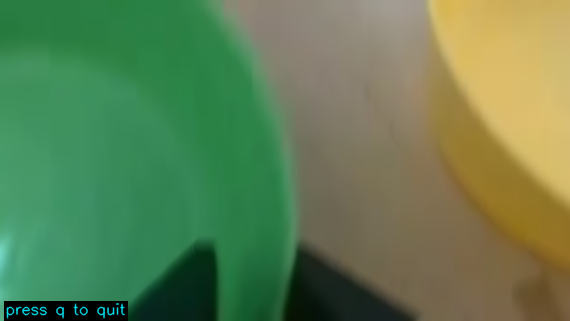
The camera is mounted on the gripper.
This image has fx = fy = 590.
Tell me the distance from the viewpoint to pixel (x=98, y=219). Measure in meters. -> 0.127
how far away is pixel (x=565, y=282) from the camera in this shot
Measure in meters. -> 0.144
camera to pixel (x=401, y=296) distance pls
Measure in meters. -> 0.141
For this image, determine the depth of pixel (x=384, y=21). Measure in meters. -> 0.170
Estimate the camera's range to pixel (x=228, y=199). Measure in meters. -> 0.121
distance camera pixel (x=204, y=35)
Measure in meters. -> 0.112
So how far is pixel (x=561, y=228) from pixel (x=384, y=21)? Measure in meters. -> 0.076
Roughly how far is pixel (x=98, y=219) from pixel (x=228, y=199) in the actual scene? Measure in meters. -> 0.031
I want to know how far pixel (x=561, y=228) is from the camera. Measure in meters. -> 0.119
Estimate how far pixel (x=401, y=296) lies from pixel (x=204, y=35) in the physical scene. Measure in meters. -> 0.076
